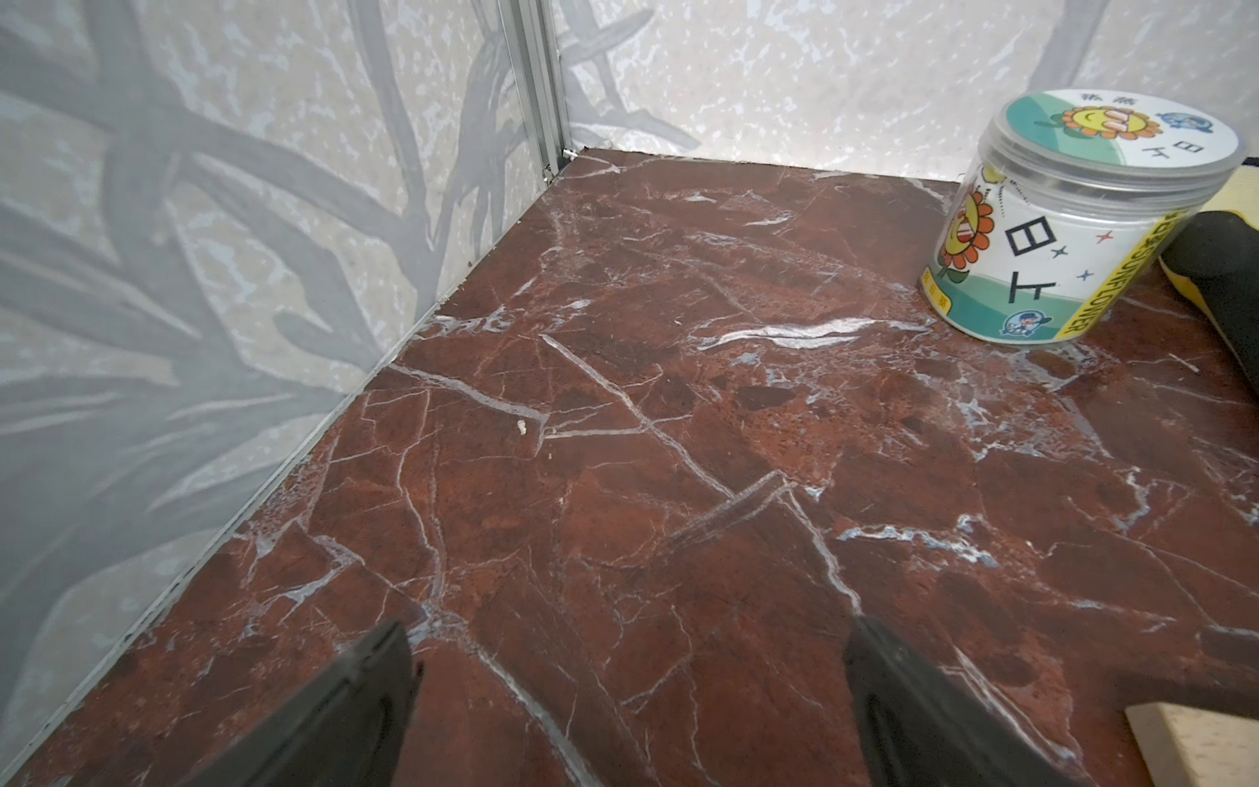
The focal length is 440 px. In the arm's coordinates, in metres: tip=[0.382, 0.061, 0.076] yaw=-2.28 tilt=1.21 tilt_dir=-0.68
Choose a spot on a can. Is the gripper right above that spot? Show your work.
Can: pixel (1095, 170)
Where the gripper would land: (642, 704)
Error right in the image: about 0.182 m
Error up in the image: about 0.146 m
Image right, in the arm's axes = (cos(yaw), sin(yaw)) = (cos(-2.28), sin(-2.28)) = (-0.651, -0.759)
Image up, in the arm's axes = (-sin(yaw), cos(yaw)) = (0.759, -0.651)
Move = error right * image right + error up * image up = 0.182 * (-0.651, -0.759) + 0.146 * (0.759, -0.651) = (-0.008, -0.233) m
Target = tip + move = (0.382, 0.061) + (-0.008, -0.233) = (0.374, -0.172) m
Distance to move = sqrt((-0.008)^2 + (-0.233)^2) = 0.233 m
Lined up (within 0.02 m)? 0.233 >= 0.02, so no
